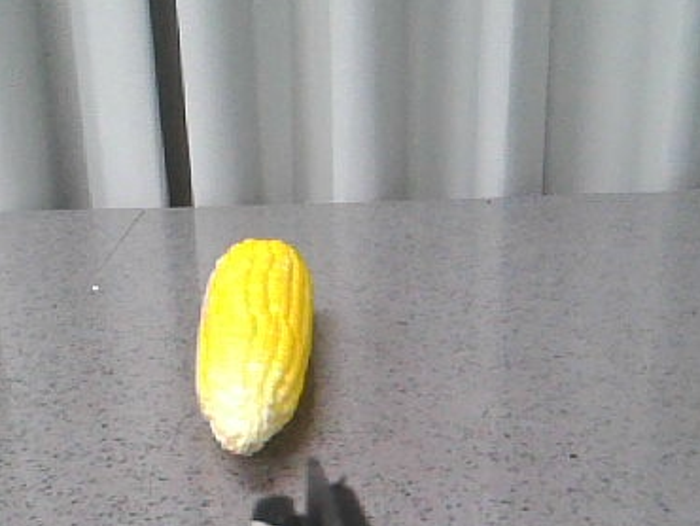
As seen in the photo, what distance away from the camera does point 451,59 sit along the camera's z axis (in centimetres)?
72.1

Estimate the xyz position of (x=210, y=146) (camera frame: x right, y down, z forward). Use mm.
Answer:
(-110, -92, 736)

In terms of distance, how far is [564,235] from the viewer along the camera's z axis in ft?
2.111

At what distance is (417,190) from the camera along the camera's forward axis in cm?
75.3

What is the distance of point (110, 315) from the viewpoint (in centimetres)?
50.7

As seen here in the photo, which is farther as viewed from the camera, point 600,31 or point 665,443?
point 600,31

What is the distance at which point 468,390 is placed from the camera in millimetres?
406

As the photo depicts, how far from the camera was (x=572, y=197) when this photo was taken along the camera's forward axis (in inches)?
29.35

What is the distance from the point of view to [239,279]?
41.6cm

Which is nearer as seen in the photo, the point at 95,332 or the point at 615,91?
the point at 95,332

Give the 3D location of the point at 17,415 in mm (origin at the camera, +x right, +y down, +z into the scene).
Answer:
(-142, 65, 389)

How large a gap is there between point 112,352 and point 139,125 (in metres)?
0.319

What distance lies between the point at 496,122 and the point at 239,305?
39.2 cm

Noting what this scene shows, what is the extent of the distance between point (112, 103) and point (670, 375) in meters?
0.479

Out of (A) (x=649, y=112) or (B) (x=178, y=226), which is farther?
(A) (x=649, y=112)

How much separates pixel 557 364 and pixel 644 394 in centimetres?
4.4

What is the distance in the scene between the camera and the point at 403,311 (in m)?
0.504

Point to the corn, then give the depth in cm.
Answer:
[254, 343], 35.8 cm
